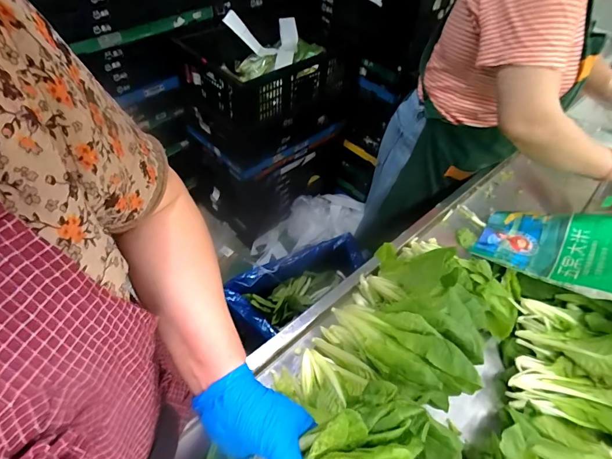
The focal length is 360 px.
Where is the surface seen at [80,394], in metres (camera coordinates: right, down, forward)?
(-0.141, 0.103, 0.223)

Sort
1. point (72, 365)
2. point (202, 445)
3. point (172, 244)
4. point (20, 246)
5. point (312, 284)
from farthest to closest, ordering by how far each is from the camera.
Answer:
point (312, 284) > point (202, 445) > point (172, 244) > point (72, 365) > point (20, 246)

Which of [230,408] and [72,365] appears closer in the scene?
[72,365]

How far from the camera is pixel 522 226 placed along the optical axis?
29.35 inches

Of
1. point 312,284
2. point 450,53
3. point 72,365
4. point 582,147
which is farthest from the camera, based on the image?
point 312,284

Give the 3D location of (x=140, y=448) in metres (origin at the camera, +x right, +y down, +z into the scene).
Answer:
(-0.138, 0.182, 0.296)

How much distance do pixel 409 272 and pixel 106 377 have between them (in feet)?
1.318

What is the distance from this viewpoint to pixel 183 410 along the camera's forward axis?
443 millimetres

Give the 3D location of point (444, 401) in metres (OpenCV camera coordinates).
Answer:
(0.186, 0.230, 0.479)

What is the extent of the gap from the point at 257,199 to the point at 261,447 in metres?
1.203

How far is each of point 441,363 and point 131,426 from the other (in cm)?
33.6

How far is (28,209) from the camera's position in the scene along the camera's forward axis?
0.193 meters

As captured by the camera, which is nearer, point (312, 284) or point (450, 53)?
point (450, 53)

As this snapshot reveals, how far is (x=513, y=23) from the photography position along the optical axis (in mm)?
614

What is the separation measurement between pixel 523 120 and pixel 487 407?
462mm

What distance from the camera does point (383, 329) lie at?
0.500m

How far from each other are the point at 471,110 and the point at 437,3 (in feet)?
2.445

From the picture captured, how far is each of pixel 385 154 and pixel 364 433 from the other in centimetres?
80.2

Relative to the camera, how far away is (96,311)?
0.744ft

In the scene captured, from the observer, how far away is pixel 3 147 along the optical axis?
176 mm

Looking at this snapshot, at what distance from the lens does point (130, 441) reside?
27.8 centimetres

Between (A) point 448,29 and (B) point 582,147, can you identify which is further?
(A) point 448,29

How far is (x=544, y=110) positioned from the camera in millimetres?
572
